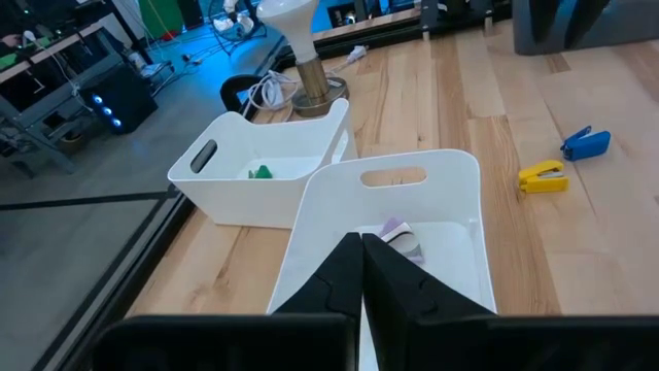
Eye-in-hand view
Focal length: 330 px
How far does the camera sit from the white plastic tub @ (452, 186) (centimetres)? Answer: The depth is 27.5 cm.
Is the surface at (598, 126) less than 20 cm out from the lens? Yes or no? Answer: no
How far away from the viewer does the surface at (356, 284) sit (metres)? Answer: 0.070 m, roughly.
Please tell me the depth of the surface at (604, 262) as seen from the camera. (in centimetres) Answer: The camera is 24.4 cm from the surface at (604, 262).
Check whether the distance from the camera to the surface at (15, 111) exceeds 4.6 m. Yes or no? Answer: no
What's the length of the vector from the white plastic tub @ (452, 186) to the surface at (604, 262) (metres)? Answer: Approximately 0.121 m.
